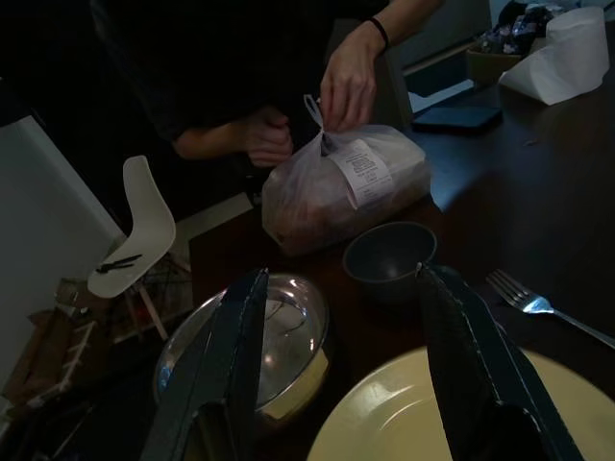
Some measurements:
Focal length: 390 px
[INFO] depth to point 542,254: 15.0 inches
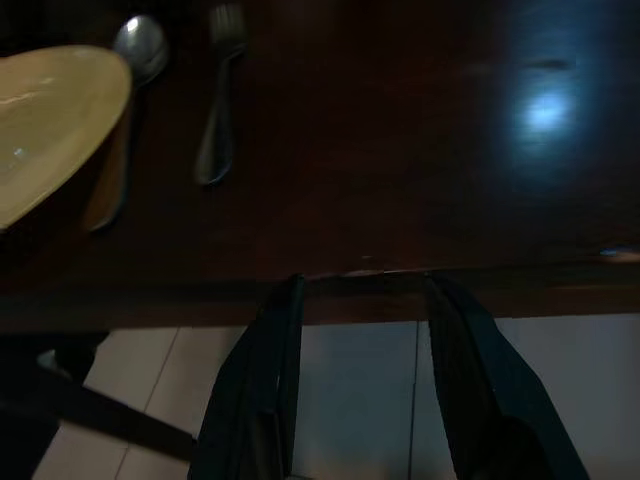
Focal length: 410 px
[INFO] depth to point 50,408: 16.3 inches
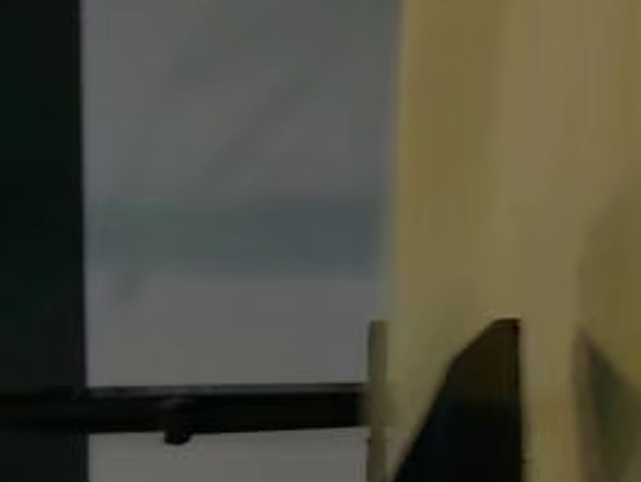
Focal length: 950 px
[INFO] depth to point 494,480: 2.8 inches
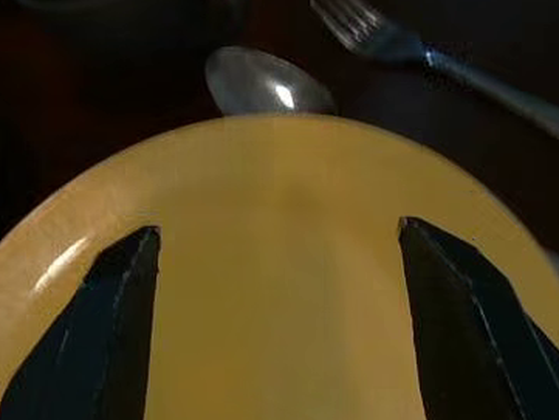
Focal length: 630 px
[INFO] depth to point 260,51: 10.4 inches
